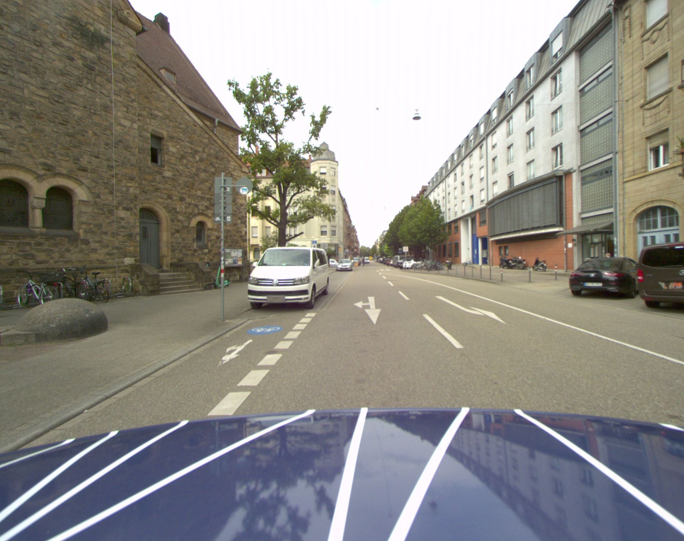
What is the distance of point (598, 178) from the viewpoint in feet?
62.2

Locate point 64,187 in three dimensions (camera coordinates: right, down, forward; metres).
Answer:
(-9.02, -2.74, 10.52)

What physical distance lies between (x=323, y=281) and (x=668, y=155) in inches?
719

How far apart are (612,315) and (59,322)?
13059 millimetres

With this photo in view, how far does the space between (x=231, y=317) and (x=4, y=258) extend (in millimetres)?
6879

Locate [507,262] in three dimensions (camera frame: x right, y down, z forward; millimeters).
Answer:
(16340, -744, 28103)

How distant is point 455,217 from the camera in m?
46.7

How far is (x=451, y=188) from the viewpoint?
1911 inches

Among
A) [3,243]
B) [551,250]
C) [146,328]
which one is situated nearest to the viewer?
[146,328]

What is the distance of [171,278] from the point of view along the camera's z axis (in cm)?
1350

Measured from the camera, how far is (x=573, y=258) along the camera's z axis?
19.7 metres

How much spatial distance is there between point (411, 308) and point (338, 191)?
46.1 metres

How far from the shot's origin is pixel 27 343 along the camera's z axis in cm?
578

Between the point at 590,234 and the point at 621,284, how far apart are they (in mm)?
12040

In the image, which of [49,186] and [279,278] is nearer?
[279,278]

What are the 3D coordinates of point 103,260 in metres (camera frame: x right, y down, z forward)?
(-8.46, -0.38, 11.49)

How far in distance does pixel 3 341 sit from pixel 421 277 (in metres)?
22.6

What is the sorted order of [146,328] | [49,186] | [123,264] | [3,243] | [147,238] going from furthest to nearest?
[147,238], [123,264], [49,186], [3,243], [146,328]

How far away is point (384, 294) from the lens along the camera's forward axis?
13.3 m

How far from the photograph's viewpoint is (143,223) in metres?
13.9

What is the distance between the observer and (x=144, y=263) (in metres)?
14.0

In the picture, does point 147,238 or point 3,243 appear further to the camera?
point 147,238
